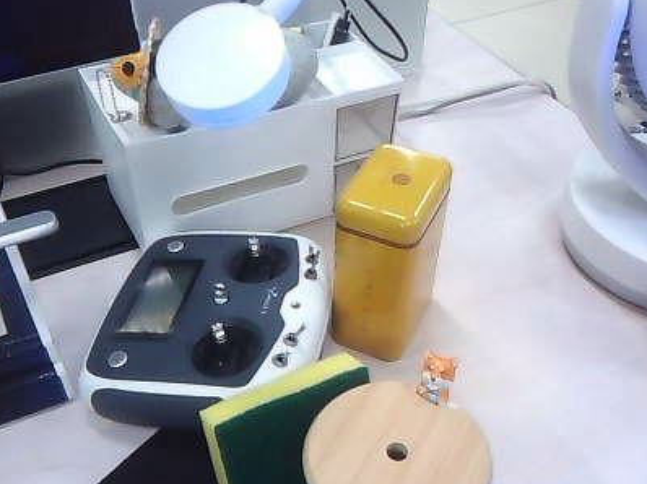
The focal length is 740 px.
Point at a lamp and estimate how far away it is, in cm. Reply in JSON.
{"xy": [244, 64], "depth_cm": 36.5}
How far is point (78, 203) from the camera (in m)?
0.681
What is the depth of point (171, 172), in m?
0.567
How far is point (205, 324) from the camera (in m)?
0.508
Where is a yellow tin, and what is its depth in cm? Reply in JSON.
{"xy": [389, 267], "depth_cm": 49.5}
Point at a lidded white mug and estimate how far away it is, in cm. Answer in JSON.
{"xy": [397, 468], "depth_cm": 39.8}
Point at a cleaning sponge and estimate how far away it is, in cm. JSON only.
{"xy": [283, 431], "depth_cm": 44.4}
